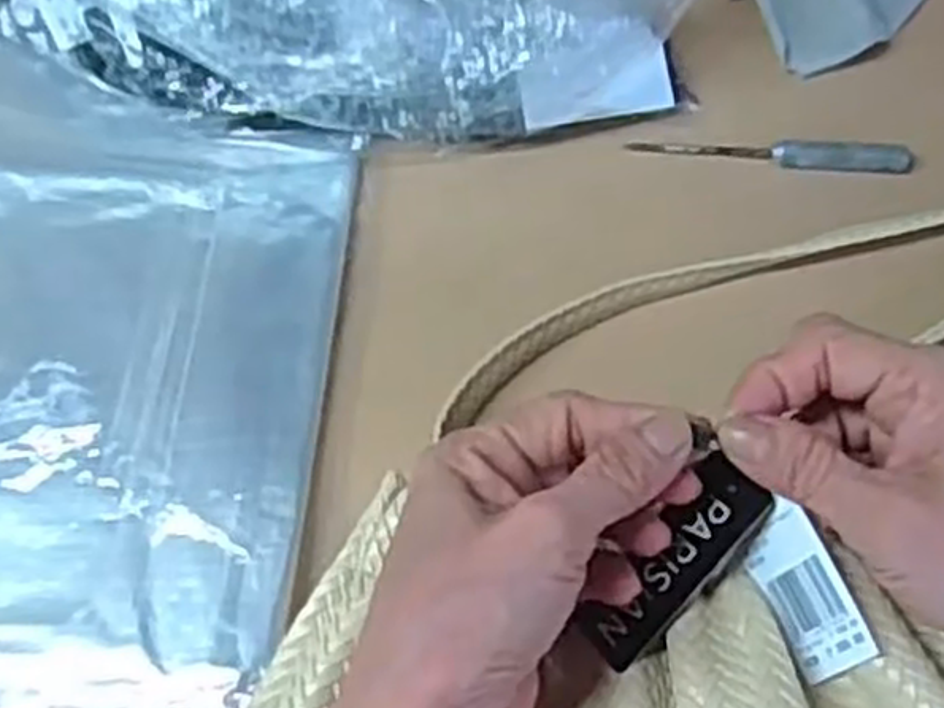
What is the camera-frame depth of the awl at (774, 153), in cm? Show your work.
Edge pixels: (623, 148), (917, 159)
Physical size parallel to the image plane ≈ 12.6 cm
Size in the image = sqrt((917 - 623)^2 + (159 - 148)^2) = 294 px
Focal length ≈ 1160 px
Depth = focal length * physical size / size in the image = 1160 * 12.6 / 294 = 49.7 cm
